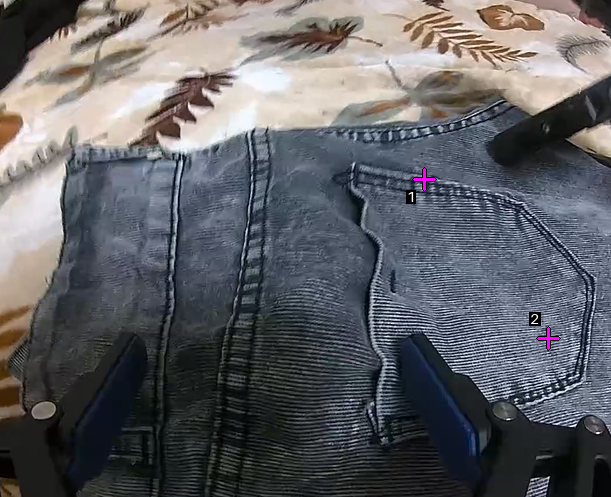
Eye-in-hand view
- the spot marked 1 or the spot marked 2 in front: spot marked 2
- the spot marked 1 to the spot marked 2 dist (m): 0.10
